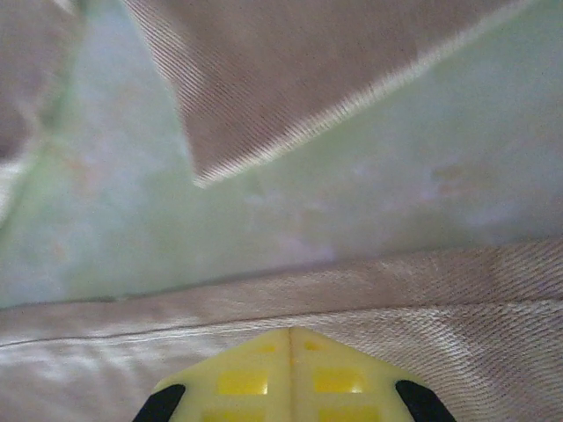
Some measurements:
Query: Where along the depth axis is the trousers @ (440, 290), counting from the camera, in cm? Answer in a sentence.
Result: The estimated depth of the trousers @ (440, 290) from the camera is 10.0 cm.
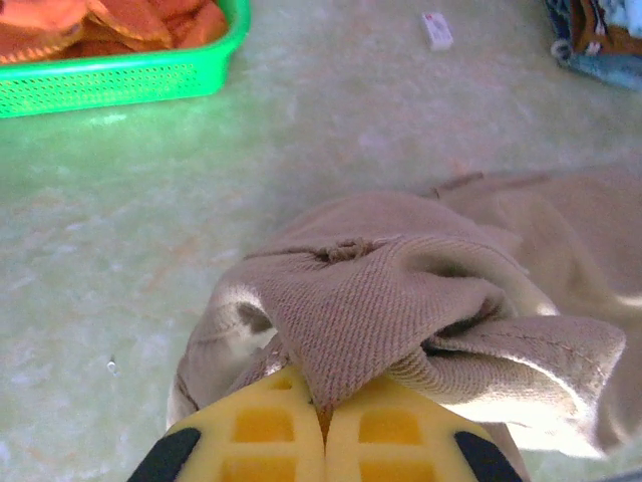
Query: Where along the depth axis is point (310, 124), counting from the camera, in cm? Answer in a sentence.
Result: The estimated depth of point (310, 124) from the camera is 48.3 cm.
